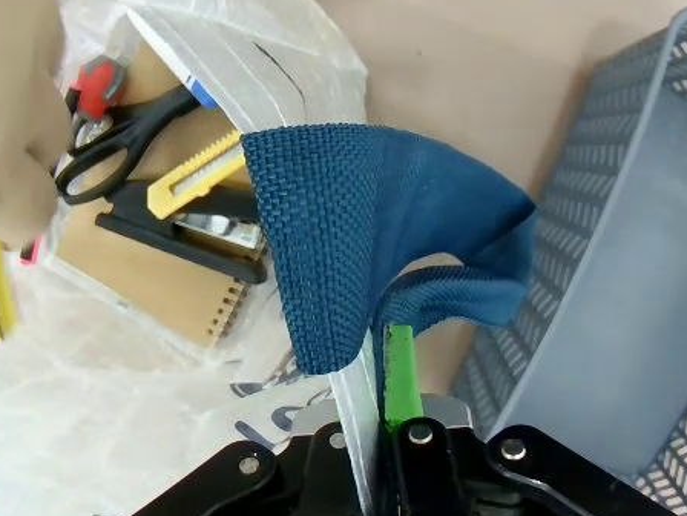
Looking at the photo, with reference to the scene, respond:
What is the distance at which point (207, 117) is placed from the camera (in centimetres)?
34.4

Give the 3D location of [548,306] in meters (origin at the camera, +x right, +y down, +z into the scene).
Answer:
(0.103, 0.025, 0.268)

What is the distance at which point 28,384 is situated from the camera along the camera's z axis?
1.343 ft

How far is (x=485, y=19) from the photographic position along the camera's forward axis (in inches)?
13.61

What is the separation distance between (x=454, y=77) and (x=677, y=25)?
162 mm

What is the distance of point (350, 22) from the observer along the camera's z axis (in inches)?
13.70

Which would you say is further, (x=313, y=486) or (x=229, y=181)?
(x=229, y=181)

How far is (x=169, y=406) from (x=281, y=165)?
14.46 inches

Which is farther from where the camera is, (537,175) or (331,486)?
(537,175)

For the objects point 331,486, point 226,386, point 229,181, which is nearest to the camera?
point 331,486

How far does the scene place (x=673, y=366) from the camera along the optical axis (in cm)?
39.3

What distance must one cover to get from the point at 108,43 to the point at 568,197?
0.32 meters

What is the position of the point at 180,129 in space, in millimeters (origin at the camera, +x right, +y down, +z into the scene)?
(-106, -83, 343)

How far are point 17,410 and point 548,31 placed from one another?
1.701 feet

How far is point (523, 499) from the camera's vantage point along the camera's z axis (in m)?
0.09

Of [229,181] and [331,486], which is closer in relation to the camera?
[331,486]

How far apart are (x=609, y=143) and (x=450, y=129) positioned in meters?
0.12

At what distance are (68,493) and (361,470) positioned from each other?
443 millimetres

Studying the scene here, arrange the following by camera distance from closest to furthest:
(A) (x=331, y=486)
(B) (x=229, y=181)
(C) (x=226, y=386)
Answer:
(A) (x=331, y=486) < (B) (x=229, y=181) < (C) (x=226, y=386)

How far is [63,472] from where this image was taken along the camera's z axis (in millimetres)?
419

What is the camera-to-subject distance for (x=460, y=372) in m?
0.39

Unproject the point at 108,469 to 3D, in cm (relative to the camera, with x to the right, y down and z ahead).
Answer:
(-19.6, 17.9, 41.6)

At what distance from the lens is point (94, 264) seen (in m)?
0.39
